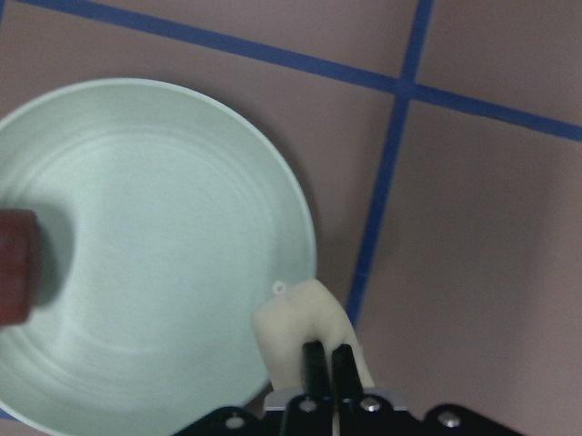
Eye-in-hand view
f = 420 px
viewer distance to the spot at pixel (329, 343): 19 cm
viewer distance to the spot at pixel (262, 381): 25 cm
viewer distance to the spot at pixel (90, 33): 24 cm
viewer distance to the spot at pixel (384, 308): 26 cm
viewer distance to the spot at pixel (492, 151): 27 cm
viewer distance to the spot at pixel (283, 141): 25 cm
